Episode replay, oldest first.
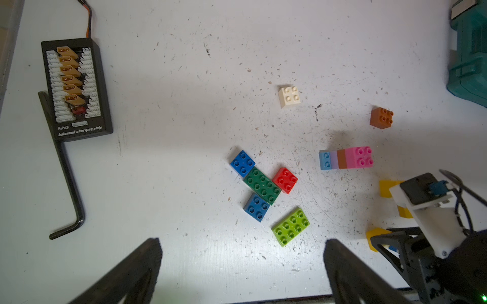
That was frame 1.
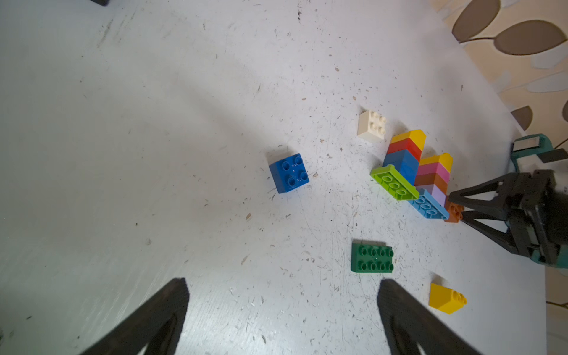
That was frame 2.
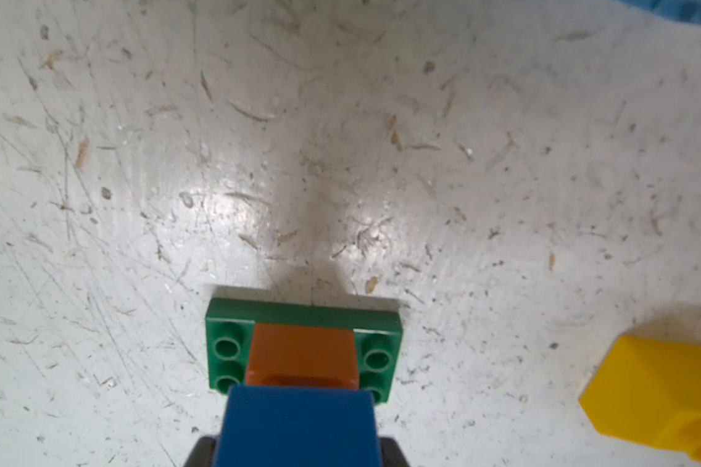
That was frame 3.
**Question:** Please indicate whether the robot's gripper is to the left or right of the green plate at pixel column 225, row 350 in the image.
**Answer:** right

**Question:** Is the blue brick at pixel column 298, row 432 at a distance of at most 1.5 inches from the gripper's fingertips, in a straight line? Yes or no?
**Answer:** yes

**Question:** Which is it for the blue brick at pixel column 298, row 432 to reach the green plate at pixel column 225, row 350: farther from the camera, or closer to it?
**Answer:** farther

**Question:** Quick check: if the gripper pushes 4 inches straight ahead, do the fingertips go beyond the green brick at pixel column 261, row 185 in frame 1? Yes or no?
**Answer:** no

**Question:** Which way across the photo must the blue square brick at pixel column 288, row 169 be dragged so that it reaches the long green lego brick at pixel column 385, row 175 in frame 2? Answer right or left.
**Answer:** right

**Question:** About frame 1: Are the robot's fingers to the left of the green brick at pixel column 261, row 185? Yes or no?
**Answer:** yes

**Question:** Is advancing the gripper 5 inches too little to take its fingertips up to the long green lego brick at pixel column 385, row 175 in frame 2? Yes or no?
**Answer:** yes

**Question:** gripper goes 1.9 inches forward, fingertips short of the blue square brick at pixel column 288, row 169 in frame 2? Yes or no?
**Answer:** yes

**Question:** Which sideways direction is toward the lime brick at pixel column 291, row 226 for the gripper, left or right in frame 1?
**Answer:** right

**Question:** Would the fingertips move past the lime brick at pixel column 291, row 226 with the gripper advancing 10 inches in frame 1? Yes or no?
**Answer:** yes

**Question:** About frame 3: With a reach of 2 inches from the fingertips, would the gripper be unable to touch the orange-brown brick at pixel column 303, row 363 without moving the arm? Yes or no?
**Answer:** no

